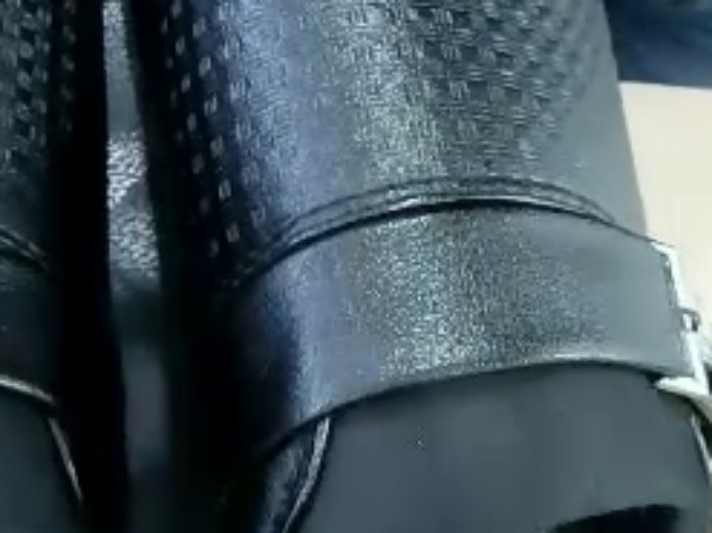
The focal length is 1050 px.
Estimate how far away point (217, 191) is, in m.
0.14
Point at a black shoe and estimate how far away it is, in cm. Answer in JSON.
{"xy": [445, 355], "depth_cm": 11.8}
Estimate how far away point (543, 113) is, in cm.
13.1
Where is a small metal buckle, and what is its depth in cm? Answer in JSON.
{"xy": [699, 375], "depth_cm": 12.6}
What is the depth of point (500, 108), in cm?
12.9
